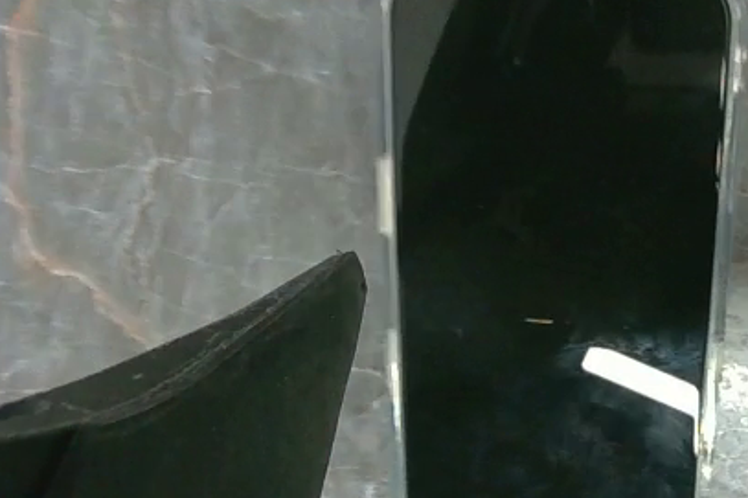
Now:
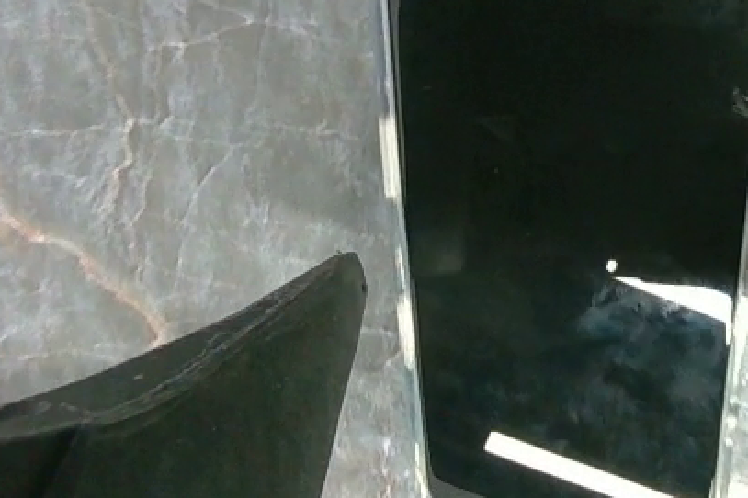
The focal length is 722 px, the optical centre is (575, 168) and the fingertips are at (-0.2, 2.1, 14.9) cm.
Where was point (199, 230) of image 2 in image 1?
[207, 266]
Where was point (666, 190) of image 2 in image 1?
[638, 231]
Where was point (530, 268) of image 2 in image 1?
[512, 306]
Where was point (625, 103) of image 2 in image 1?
[601, 149]
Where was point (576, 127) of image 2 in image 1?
[556, 171]
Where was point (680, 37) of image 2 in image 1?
[650, 87]
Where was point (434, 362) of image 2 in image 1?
[418, 401]
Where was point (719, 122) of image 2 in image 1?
[687, 166]
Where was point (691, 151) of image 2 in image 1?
[662, 194]
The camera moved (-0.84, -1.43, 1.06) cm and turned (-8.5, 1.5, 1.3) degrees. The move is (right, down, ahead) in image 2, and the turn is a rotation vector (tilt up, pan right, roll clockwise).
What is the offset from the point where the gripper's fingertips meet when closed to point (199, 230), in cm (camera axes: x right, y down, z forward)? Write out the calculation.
In image 1: (207, 266)
Lens distortion: small
Without the rotation = (207, 266) rotated by (8.5, -1.5, -1.3) degrees = (188, 167)
Parallax in y = 167 - 230 = -63 px
Pixels from centre = 167 - 168 = -1 px
Depth = (focal length × move down - pixels from centre × move ahead) / parallax = (722 × (-1.43) - (-1) × 1.06) / (-63) = (-1032.46 - (-1.06)) / (-63) = -1031.4 / (-63) = 16.4 cm
Right of the camera = (x - centre x) × depth / focal length = (199 - 575) × 16.4 / 722 = -8.5 cm
Down from the camera = (y - centre y) × depth / focal length = (230 - 168) × 16.4 / 722 = 1.4 cm
From the fingertips = (right, down, depth) - fingertips = (-8.5, 1.4, 16.4) - (-0.2, 2.1, 14.9) = (-8.3, -0.7, 1.5) cm
Between the fingers? no
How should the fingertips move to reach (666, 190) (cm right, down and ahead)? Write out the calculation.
In image 1: (638, 231)
Lens distortion: small
Without the rotation = (638, 231) rotated by (8.5, -1.5, -1.3) degrees = (619, 122)
Parallax in y = 122 - 190 = -68 px
Pixels from centre = 122 - 168 = -46 px
Depth = (focal length × move down - pixels from centre × move ahead) / parallax = (722 × (-1.43) - (-46) × 1.06) / (-68) = (-1032.46 - (-48.76)) / (-68) = -983.7 / (-68) = 14.5 cm
Right of the camera = (x - centre x) × depth / focal length = (666 - 575) × 14.5 / 722 = 1.8 cm
Down from the camera = (y - centre y) × depth / focal length = (190 - 168) × 14.5 / 722 = 0.4 cm
From the fingertips = (right, down, depth) - fingertips = (1.8, 0.4, 14.5) - (-0.2, 2.1, 14.9) = (2.0, -1.7, -0.4) cm
Between the fingers? maybe
